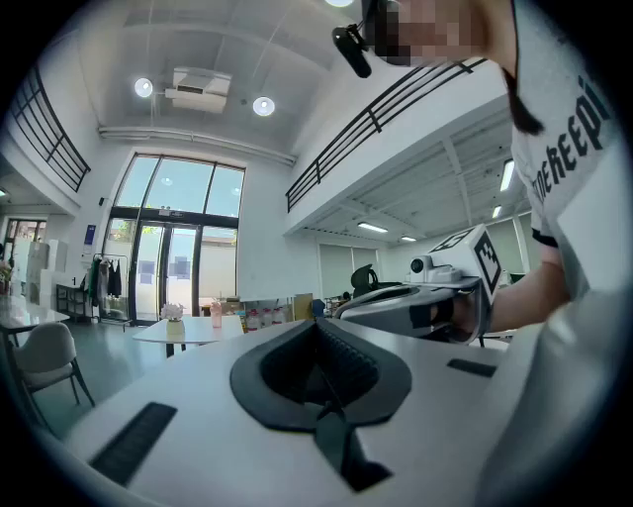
In this image, the point at x=232, y=136 is behind the point at x=345, y=177 by roughly 1.02 meters.
The point at x=323, y=200 sits deeper in the scene than the white table at pixel x=199, y=332, by 2.04 meters.
The point at x=270, y=288 appears at a camera distance of 3.77 meters.
The distance between the lens and the point at x=383, y=215 is 3.91 meters.
A straight line from the white table at pixel x=199, y=332 to the point at x=270, y=288 would be 3.03 meters long.
The estimated depth of the point at x=343, y=119 from the camera is 2.55 meters.
In camera coordinates, the point at x=441, y=231 has a depth of 5.07 meters.
